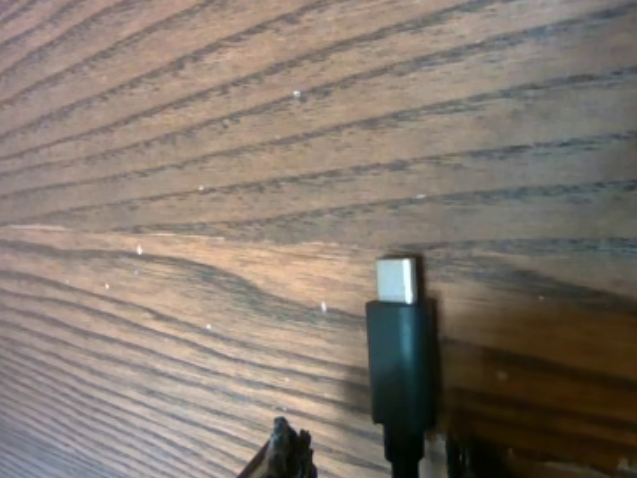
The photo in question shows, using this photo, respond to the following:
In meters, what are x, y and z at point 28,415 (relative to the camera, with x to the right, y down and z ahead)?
(-0.096, 0.059, 0.203)

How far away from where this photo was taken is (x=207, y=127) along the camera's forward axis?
0.118 m

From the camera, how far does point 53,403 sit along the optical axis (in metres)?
0.189

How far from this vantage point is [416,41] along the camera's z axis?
8.5 centimetres

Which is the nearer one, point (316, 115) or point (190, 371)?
point (316, 115)

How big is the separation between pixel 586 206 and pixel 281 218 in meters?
0.056

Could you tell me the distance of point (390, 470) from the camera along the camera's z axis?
0.349 ft

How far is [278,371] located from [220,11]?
0.071 m

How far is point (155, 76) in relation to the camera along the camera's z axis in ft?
0.409

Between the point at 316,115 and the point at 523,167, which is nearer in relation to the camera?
the point at 523,167

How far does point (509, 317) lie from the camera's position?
8.4 cm

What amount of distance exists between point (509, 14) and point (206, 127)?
0.064 m

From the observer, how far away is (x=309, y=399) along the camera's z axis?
0.116m

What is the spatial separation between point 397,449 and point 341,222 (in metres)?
0.040

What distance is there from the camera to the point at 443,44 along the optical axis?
0.272ft

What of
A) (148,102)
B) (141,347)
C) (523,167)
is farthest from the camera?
(141,347)

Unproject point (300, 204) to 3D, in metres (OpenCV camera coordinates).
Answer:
(-0.003, -0.006, 0.107)

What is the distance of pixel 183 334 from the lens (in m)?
0.138

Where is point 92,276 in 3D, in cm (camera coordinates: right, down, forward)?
(-5.8, 1.0, 15.8)

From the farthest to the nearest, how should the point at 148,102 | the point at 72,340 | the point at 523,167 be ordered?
the point at 72,340 > the point at 148,102 > the point at 523,167

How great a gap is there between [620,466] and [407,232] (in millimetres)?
48

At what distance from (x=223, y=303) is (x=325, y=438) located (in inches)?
1.42

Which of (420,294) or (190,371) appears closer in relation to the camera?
(420,294)
